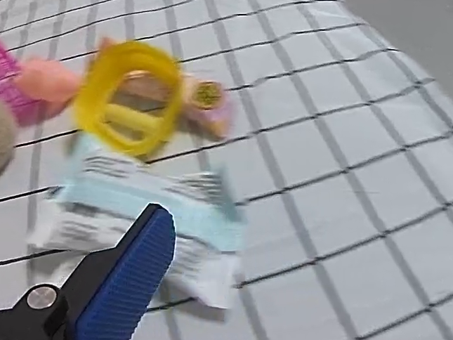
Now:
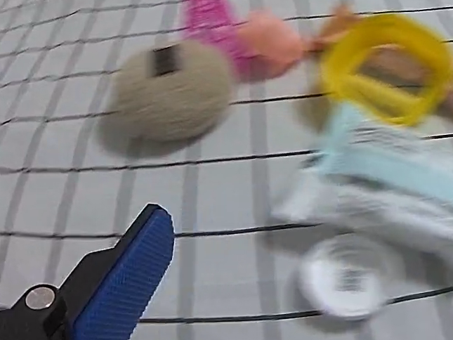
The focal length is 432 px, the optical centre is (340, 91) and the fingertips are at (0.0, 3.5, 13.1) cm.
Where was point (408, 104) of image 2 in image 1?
[151, 126]
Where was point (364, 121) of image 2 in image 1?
[94, 150]
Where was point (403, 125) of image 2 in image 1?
[137, 148]
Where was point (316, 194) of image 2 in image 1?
[54, 222]
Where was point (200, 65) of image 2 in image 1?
out of view
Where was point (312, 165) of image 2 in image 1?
[53, 196]
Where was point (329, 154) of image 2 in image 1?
[67, 184]
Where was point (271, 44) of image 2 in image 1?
[40, 88]
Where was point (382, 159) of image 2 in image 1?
[97, 185]
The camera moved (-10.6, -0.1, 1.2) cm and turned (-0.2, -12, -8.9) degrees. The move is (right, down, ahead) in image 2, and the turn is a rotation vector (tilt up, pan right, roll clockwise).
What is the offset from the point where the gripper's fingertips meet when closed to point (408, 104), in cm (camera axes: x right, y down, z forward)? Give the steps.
Match in image 1: (151, 126)
Lens distortion: too large to triangulate
Depth by eye ~ 26.0 cm
Right of the camera = (x - centre x) * depth / focal length = (408 - 340) * 26.0 / 432 = 4.1 cm
Down from the camera = (y - centre y) * depth / focal length = (104 - 91) * 26.0 / 432 = 0.8 cm
Offset = (right, down, depth) - fingertips = (4.1, 0.8, 26.0) - (0.0, 3.5, 13.1) = (4.1, -2.7, 12.9) cm
Would the fingertips close on that exact spot? no
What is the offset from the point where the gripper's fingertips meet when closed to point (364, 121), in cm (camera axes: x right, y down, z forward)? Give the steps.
Match in image 1: (94, 150)
Lens distortion: too large to triangulate
Depth by eye ~ 22.2 cm
Right of the camera = (x - centre x) * depth / focal length = (364 - 340) * 22.2 / 432 = 1.2 cm
Down from the camera = (y - centre y) * depth / focal length = (121 - 91) * 22.2 / 432 = 1.5 cm
Offset = (right, down, depth) - fingertips = (1.2, 1.5, 22.2) - (0.0, 3.5, 13.1) = (1.2, -2.0, 9.1) cm
Would the fingertips close on that exact spot? no
